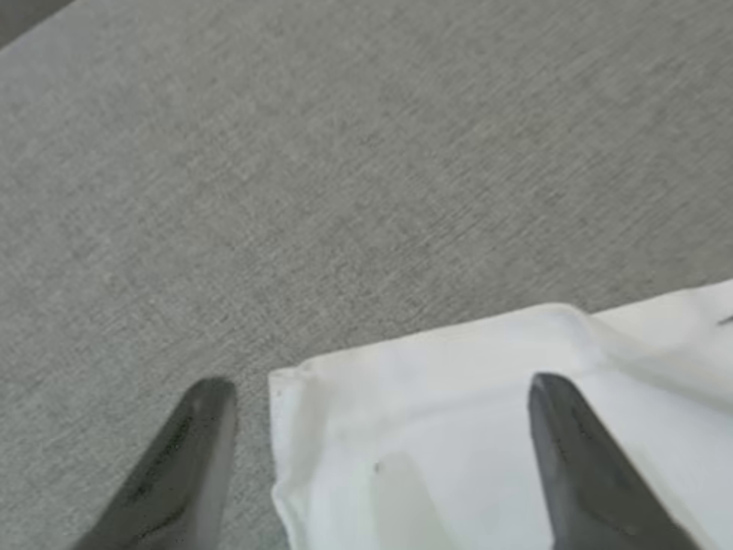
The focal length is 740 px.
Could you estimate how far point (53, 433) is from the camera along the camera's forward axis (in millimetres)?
152

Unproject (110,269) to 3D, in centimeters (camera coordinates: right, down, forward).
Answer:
(-5.7, -0.1, 16.6)

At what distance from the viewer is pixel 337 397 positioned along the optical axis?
0.153 metres

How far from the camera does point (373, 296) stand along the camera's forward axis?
160 mm

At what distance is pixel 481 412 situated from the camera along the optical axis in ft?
0.497

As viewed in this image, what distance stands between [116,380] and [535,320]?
3.57 inches

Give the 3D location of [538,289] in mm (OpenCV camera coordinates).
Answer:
(37, 3, 159)

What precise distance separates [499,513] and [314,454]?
0.130 ft

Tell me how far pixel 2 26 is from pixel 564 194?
0.295m

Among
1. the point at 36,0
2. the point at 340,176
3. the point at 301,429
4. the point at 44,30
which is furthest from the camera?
the point at 36,0

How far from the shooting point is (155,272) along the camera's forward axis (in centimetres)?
16.4

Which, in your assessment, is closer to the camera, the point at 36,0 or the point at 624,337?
the point at 624,337

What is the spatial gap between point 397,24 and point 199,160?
0.194 feet

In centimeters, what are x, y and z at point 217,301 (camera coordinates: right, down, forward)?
(-3.3, 0.6, 16.1)

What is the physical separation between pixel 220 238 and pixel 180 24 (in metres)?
0.063

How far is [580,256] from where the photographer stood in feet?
0.528

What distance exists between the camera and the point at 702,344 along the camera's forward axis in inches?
6.06

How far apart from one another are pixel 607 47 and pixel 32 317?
0.484ft

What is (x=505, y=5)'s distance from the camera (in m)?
0.185

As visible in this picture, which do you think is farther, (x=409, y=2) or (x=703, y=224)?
(x=409, y=2)

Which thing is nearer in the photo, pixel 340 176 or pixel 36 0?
pixel 340 176

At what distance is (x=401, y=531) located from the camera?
145 millimetres

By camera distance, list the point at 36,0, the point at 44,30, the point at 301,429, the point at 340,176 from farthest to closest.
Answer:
1. the point at 36,0
2. the point at 44,30
3. the point at 340,176
4. the point at 301,429
